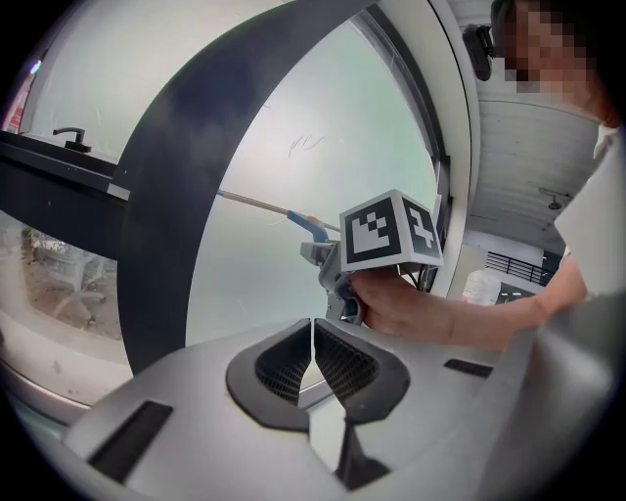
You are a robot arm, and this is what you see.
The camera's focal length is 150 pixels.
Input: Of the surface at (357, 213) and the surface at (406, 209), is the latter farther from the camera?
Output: No
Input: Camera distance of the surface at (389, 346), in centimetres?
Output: 6.1
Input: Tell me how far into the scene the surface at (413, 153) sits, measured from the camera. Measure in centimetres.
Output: 65.2
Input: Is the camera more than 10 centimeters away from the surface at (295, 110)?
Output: Yes
